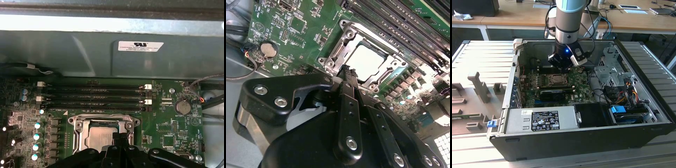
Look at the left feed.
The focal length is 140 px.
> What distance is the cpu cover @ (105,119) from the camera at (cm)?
19.7 centimeters.
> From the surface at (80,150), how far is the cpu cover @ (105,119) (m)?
0.053 meters.
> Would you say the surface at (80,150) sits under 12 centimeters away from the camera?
No.
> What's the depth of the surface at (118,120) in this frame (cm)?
19.6 centimeters.
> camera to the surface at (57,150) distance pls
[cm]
19.2 centimeters.
